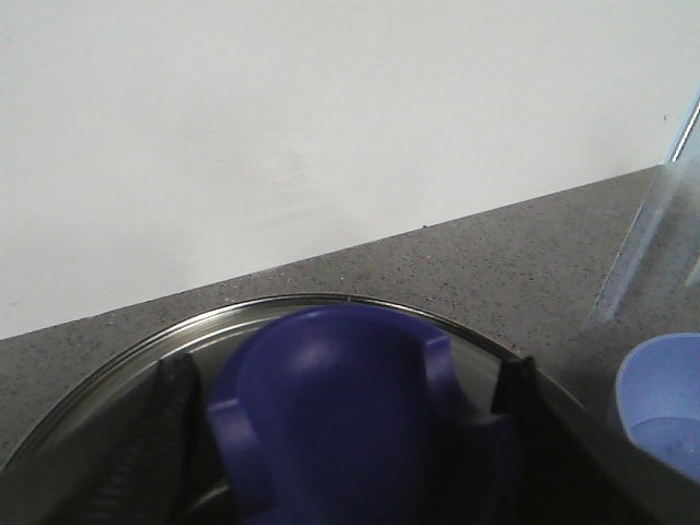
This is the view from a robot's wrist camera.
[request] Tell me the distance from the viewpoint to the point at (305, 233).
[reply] Approximately 44.3 centimetres
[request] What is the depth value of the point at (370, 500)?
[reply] Approximately 9.7 centimetres
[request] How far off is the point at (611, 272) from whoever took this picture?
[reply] Approximately 48.8 centimetres
